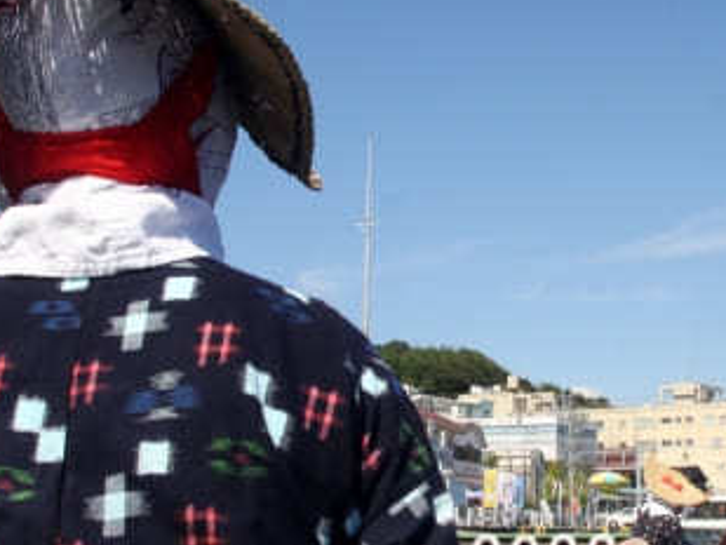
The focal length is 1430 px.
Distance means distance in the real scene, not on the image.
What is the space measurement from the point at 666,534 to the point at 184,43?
15925 millimetres

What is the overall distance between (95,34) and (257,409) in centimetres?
70

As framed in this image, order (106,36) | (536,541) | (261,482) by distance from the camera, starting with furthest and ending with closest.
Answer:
(536,541)
(106,36)
(261,482)

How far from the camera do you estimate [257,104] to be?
247 cm

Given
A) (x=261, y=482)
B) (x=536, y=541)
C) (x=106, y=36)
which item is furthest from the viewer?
(x=536, y=541)

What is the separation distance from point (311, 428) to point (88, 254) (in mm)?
402

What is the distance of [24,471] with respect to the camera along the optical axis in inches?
73.2

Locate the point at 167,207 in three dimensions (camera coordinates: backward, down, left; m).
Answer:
(-2.07, -0.09, 0.27)

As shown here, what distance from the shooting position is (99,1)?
2226 millimetres

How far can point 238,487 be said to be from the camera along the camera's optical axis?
182 cm

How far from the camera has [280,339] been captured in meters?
1.92

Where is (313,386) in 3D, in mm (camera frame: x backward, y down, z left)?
(-1901, 150, 63)

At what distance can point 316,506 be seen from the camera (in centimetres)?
189

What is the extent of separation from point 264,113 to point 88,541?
0.93 meters

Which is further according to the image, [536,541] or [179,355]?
[536,541]

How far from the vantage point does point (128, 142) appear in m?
2.16

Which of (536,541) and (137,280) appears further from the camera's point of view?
(536,541)

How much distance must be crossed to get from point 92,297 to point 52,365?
113mm

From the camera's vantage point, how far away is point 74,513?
1822 mm

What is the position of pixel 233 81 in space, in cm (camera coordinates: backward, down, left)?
(-242, -32, 21)

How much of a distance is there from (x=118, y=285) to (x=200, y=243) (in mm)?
166

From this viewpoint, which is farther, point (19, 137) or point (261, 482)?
point (19, 137)

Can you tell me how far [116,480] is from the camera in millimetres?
1823
